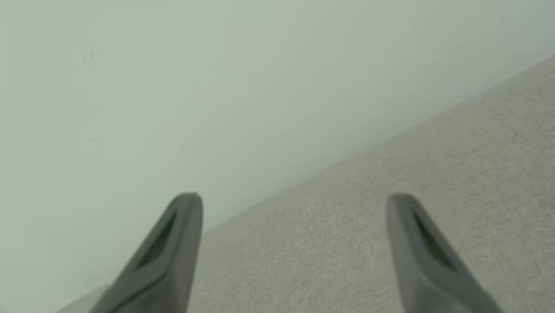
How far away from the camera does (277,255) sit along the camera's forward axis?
0.399 metres

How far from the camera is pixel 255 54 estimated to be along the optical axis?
2.061 feet

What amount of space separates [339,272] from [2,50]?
2.042 ft

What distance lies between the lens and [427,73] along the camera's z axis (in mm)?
604

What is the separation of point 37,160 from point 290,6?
0.499 meters

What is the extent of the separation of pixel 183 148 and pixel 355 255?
0.447 meters

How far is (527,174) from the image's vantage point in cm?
29.4

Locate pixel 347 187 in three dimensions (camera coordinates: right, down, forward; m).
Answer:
(0.065, 0.028, 0.428)

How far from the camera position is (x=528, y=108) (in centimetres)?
35.5

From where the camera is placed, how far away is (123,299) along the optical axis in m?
0.078

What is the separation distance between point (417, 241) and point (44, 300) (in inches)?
41.99

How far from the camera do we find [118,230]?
2.729ft

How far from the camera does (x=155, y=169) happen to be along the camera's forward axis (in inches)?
29.46

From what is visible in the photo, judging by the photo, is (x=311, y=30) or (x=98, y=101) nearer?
(x=311, y=30)

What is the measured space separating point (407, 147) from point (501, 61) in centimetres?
25.6

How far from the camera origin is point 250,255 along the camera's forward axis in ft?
1.411

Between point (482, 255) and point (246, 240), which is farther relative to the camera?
point (246, 240)

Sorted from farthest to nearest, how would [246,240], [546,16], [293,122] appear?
[293,122] > [546,16] > [246,240]

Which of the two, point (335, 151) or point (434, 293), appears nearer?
point (434, 293)

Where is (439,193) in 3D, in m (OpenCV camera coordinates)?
(0.117, 0.027, 0.329)

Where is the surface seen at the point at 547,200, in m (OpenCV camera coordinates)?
(0.160, 0.026, 0.267)

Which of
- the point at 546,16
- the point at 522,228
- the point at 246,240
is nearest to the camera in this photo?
the point at 522,228

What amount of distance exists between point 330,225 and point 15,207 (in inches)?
27.33
